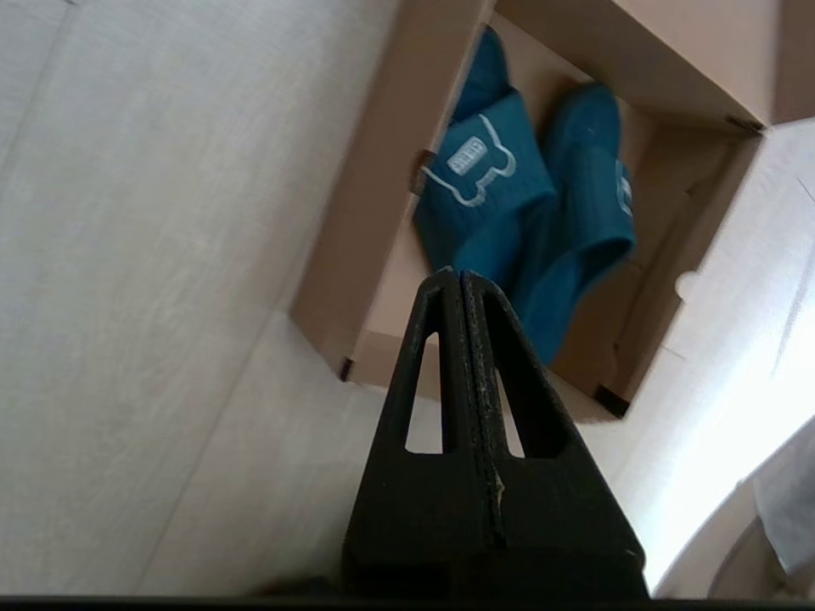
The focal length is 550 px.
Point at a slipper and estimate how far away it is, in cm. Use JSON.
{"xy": [581, 240], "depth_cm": 47.1}
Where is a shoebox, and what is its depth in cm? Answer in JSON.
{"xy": [710, 64], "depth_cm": 43.2}
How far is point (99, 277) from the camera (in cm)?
35.9
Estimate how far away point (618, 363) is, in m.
0.542
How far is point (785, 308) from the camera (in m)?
0.814
